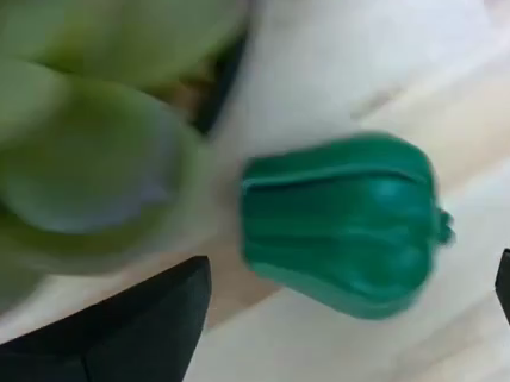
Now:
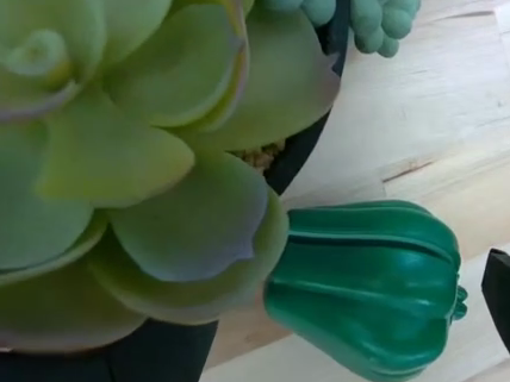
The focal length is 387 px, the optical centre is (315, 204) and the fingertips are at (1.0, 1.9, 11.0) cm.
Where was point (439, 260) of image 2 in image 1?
[412, 183]
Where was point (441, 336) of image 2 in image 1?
[425, 261]
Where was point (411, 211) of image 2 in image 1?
[383, 139]
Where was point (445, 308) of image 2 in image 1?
[425, 232]
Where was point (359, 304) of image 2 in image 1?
[339, 243]
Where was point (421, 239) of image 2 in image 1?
[391, 165]
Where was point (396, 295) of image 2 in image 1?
[374, 227]
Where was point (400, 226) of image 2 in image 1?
[370, 155]
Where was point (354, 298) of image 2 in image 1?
[333, 237]
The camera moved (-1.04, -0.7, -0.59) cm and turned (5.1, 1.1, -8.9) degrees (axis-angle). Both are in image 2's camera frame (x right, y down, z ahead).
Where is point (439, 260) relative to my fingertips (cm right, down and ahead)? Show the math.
In image 1: (412, 183)
Lens distortion: small
Without the rotation = (412, 183) rotated by (-5.1, -1.1, 8.9) degrees = (404, 232)
Shift in x = 404 - 439 = -35 px
Pixels from centre = 404 - 315 = 89 px
Depth = (focal length * move right - pixels from centre * move ahead) / shift = (387 * (-1.04) - 89 * (-0.59)) / (-35) = (-402.48 - (-52.51)) / (-35) = -349.97 / (-35) = 10.0 cm
Right of the camera = (x - centre x) * depth / focal length = (439 - 315) * 10.0 / 387 = 3.2 cm
Down from the camera = (y - centre y) * depth / focal length = (260 - 204) * 10.0 / 387 = 1.4 cm
Offset = (right, down, depth) - fingertips = (3.2, 1.4, 10.0) - (1.0, 1.9, 11.0) = (2.2, -0.5, -1.0) cm
Would closing now pinch that exact spot? maybe
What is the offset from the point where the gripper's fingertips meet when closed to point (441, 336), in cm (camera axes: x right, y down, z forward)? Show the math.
In image 1: (425, 261)
Lens distortion: small
Without the rotation = (425, 261) rotated by (-5.1, -1.1, 8.9) degrees = (406, 312)
Shift in x = 406 - 441 = -35 px
Pixels from centre = 406 - 315 = 91 px
Depth = (focal length * move right - pixels from centre * move ahead) / shift = (387 * (-1.04) - 91 * (-0.59)) / (-35) = (-402.48 - (-53.69)) / (-35) = -348.79 / (-35) = 10.0 cm
Right of the camera = (x - centre x) * depth / focal length = (441 - 315) * 10.0 / 387 = 3.3 cm
Down from the camera = (y - centre y) * depth / focal length = (336 - 204) * 10.0 / 387 = 3.4 cm
Offset = (right, down, depth) - fingertips = (3.3, 3.4, 10.0) - (1.0, 1.9, 11.0) = (2.3, 1.5, -1.0) cm
Would closing now pinch that exact spot? maybe
